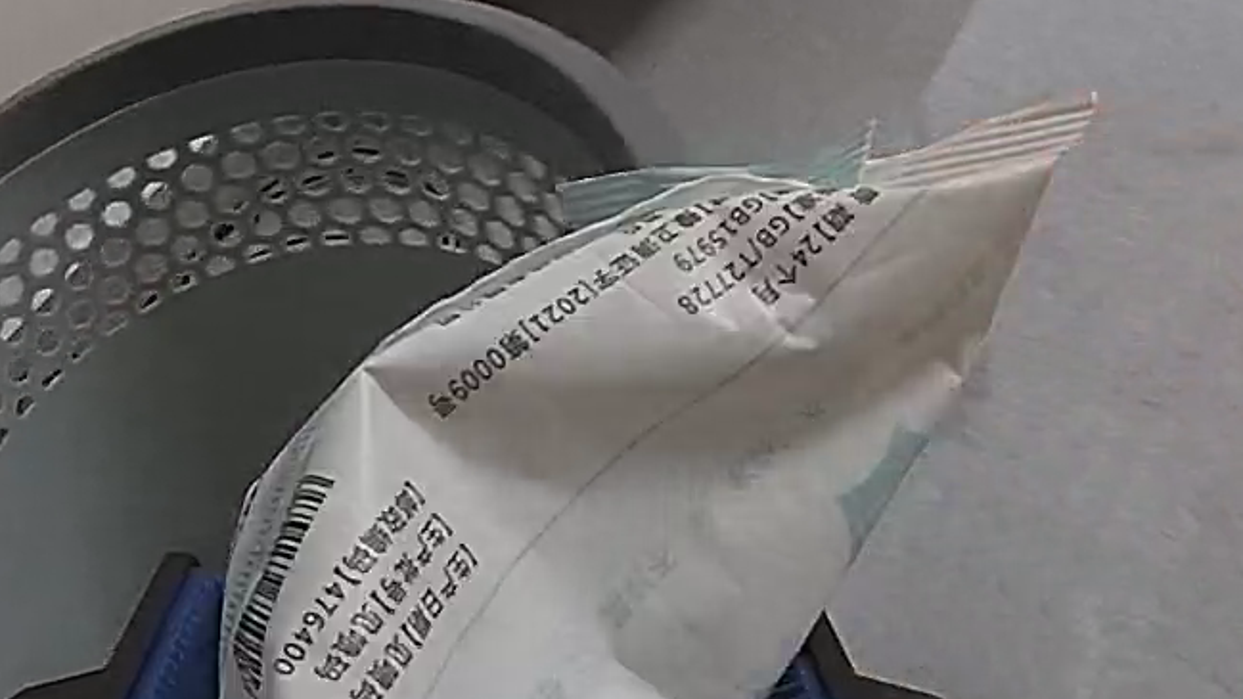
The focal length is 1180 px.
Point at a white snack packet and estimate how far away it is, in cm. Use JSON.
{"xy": [529, 571], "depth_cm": 9.7}
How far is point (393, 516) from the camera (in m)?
0.10
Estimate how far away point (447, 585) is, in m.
0.10
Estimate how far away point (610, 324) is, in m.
0.10
